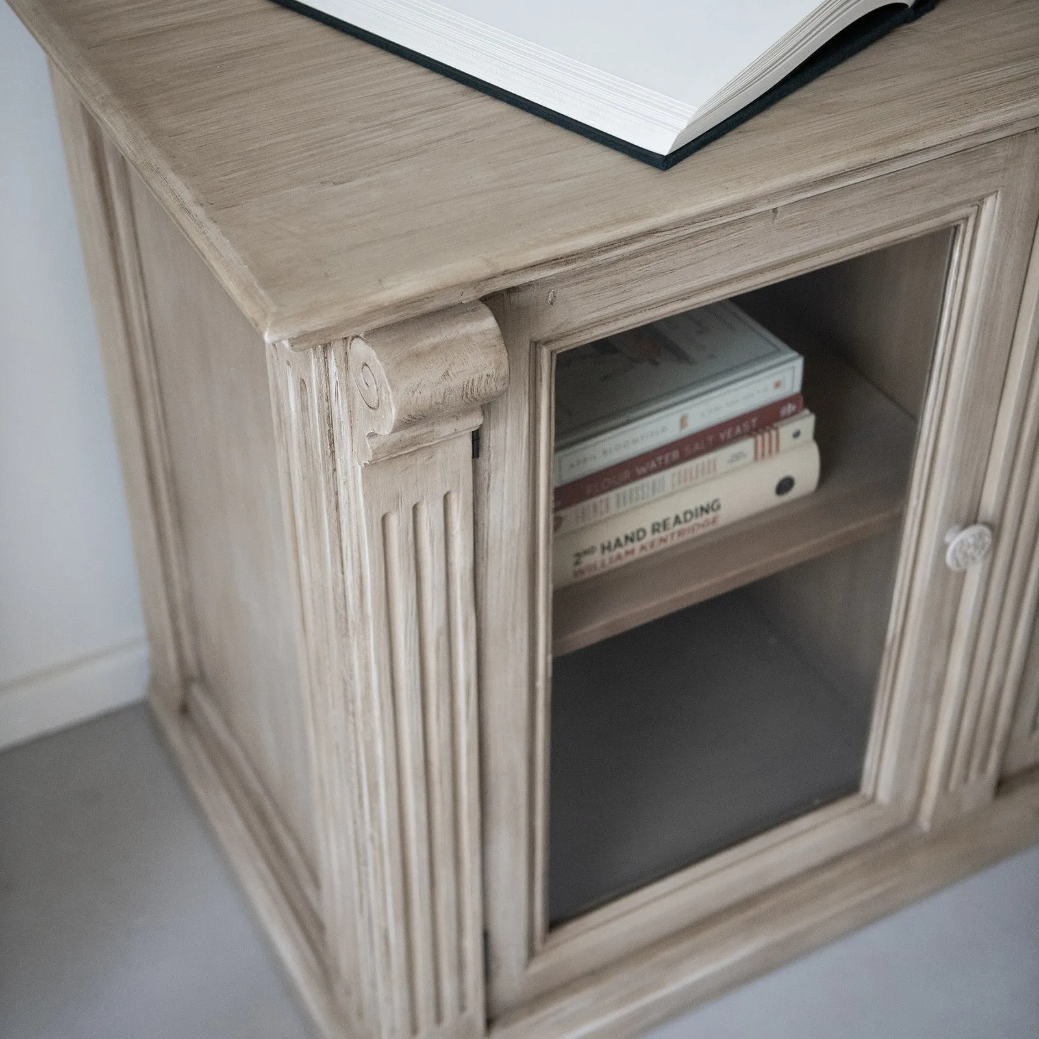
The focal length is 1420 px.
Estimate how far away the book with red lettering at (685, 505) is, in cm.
81.3
